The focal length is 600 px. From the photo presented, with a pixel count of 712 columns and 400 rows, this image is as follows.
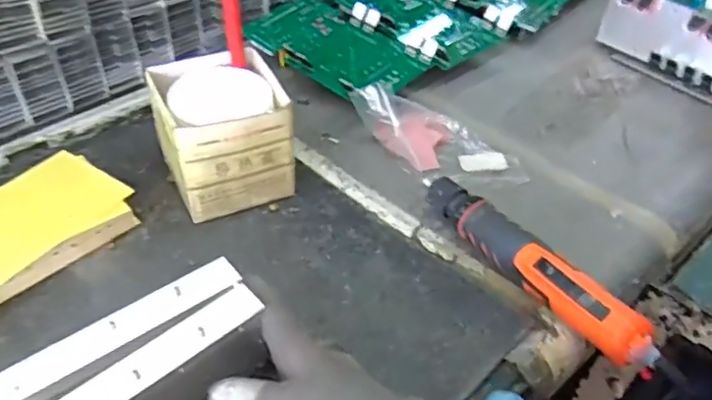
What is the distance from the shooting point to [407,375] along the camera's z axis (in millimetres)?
460

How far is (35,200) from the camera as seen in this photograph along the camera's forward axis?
1.771 feet

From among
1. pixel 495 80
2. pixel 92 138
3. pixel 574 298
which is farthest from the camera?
pixel 495 80

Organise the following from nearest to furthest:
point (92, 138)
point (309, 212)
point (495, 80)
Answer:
point (309, 212) → point (92, 138) → point (495, 80)

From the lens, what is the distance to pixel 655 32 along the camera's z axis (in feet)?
2.777

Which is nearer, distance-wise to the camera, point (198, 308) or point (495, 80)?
point (198, 308)

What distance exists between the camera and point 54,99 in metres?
0.677

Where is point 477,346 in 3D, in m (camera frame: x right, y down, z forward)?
(0.096, 0.117, 0.479)

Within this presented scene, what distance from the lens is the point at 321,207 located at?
597 millimetres

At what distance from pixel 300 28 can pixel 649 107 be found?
46.1cm

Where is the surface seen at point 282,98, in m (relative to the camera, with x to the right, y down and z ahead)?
(-0.068, -0.093, 0.553)

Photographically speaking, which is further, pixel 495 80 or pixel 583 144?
pixel 495 80

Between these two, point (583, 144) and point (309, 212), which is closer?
point (309, 212)

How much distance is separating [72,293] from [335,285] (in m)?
0.226

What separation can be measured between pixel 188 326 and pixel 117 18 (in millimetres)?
456

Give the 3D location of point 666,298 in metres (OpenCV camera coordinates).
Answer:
(0.281, 0.090, 0.553)

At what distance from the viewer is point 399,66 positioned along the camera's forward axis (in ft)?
2.507

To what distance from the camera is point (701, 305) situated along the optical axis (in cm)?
53.9

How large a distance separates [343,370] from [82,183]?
1.088 feet

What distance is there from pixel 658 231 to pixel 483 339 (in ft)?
0.796

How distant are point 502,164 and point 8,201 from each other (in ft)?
1.610

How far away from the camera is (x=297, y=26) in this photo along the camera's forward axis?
0.812 meters

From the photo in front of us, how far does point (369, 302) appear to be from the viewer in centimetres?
51.4
